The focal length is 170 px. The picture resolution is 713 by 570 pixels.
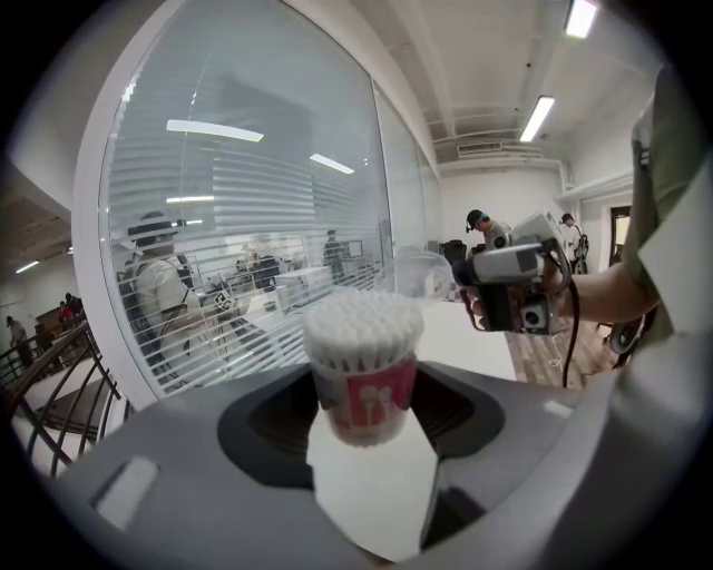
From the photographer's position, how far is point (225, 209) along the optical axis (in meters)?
0.294

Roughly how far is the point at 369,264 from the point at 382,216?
0.977 feet

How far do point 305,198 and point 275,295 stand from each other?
11.91 inches

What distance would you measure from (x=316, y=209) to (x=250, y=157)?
0.249 meters

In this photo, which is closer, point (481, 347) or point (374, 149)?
point (481, 347)

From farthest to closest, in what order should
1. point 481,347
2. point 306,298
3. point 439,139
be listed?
point 439,139 → point 481,347 → point 306,298

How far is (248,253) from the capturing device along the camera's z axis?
35.3 cm

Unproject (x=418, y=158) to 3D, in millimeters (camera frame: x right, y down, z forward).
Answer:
(709, -1472, 1649)

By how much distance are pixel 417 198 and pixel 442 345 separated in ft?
4.637

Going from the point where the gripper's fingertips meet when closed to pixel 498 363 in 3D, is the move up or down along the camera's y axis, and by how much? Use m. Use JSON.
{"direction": "down", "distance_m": 0.235}

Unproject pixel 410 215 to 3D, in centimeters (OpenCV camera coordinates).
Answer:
(43.5, -56.5, 130.4)

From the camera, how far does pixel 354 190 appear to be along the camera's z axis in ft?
2.179

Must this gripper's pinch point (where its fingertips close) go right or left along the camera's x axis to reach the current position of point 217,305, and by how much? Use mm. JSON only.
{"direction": "left", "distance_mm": 309}

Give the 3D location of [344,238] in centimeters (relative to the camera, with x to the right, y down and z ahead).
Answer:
(-5.1, -17.4, 63.7)

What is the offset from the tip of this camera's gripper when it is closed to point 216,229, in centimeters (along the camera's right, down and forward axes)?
(-30.6, -16.7, 17.5)

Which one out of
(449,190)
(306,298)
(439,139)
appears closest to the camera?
(306,298)

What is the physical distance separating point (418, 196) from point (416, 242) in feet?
1.796

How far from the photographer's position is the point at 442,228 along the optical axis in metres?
3.740

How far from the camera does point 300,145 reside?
0.419m

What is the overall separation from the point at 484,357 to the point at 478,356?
0.022 metres

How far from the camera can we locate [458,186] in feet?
11.215

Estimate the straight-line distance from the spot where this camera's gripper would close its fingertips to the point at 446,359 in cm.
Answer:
60.4

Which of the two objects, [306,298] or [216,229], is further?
[306,298]

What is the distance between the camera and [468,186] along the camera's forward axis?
3.300 meters

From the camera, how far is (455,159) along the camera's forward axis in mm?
3053

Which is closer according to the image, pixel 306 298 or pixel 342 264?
pixel 306 298

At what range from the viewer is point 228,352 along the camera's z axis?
1.040 ft
